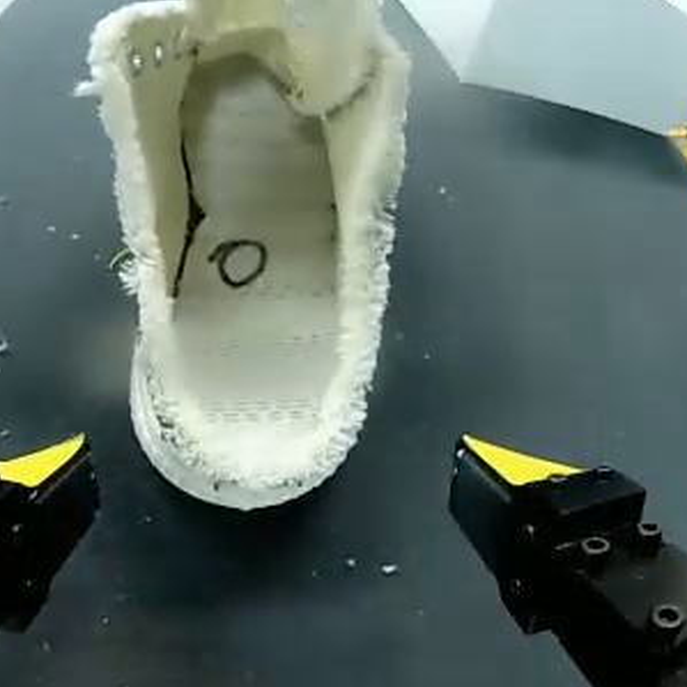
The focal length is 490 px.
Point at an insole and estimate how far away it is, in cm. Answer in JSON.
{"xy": [258, 341], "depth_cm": 17.3}
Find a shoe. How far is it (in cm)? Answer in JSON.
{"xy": [221, 240], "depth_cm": 19.9}
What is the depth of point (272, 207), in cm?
21.4
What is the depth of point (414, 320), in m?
0.202
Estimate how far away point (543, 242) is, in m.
0.246
